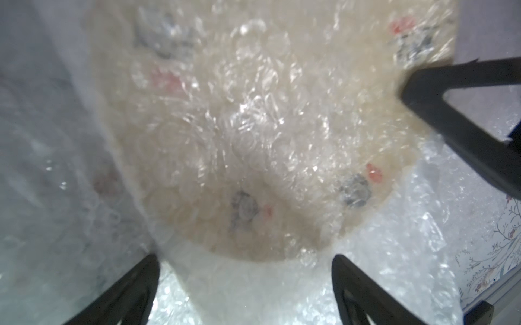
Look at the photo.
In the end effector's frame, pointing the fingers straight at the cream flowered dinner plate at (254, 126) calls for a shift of 0.1 inches right and 2.4 inches up.
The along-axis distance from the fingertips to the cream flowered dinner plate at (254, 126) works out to 1.1 inches.
